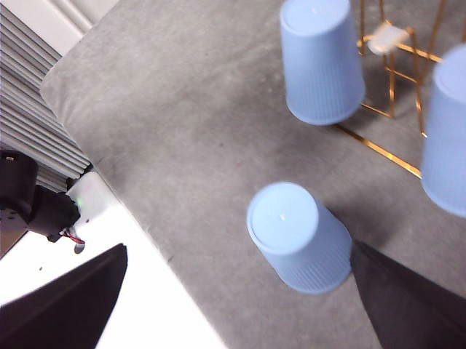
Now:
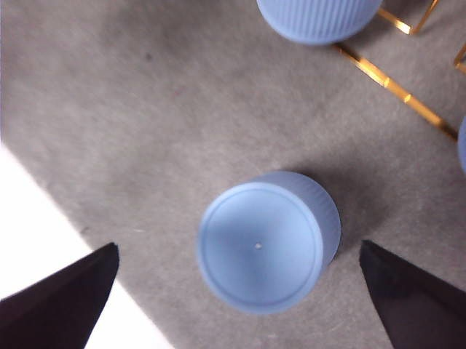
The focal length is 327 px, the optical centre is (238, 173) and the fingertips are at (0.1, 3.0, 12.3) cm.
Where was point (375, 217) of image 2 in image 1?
[378, 240]
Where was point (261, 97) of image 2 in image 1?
[293, 163]
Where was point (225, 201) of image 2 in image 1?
[262, 196]
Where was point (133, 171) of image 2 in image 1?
[207, 216]
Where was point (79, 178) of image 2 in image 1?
[170, 223]
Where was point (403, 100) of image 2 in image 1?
[390, 159]
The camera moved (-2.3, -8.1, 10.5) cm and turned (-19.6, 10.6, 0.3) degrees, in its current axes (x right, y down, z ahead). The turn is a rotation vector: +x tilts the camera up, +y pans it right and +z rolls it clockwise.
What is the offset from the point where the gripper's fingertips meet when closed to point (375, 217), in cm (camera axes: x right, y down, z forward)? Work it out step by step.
Match in image 1: (378, 240)
Lens distortion: small
Corrected for the turn = (378, 240) rotated by (19.6, -10.6, -0.3) degrees = (310, 125)
Parallax in y = 125 - 217 = -92 px
Pixels from centre = 125 - 173 = -48 px
Depth = (focal length × move down - pixels from centre × move ahead) / parallax = (327 × (-8.1) - (-48) × 10.5) / (-92) = (-2648.7 - (-504)) / (-92) = -2144.7 / (-92) = 23.3 cm
Right of the camera = (x - centre x) × depth / focal length = (375 - 238) × 23.3 / 327 = 9.8 cm
Down from the camera = (y - centre y) × depth / focal length = (217 - 173) × 23.3 / 327 = 3.1 cm
From the fingertips = (right, down, depth) - fingertips = (9.8, 3.1, 23.3) - (0.1, 3.0, 12.3) = (9.7, 0.1, 11.0) cm
Is that point where the fingertips would close? no
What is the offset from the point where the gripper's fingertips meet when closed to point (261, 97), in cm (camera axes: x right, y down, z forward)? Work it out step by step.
Match in image 1: (293, 163)
Lens distortion: small
Corrected for the turn = (293, 163) rotated by (19.6, -10.6, -0.3) degrees = (233, 46)
Parallax in y = 46 - 97 = -51 px
Pixels from centre = 46 - 173 = -127 px
Depth = (focal length × move down - pixels from centre × move ahead) / parallax = (327 × (-8.1) - (-127) × 10.5) / (-51) = (-2648.7 - (-1333.5)) / (-51) = -1315.2 / (-51) = 25.8 cm
Right of the camera = (x - centre x) × depth / focal length = (261 - 238) × 25.8 / 327 = 1.8 cm
Down from the camera = (y - centre y) × depth / focal length = (97 - 173) × 25.8 / 327 = -6.0 cm
From the fingertips = (right, down, depth) - fingertips = (1.8, -6.0, 25.8) - (0.1, 3.0, 12.3) = (1.7, -9.0, 13.5) cm
Is that point where the fingertips would close? no
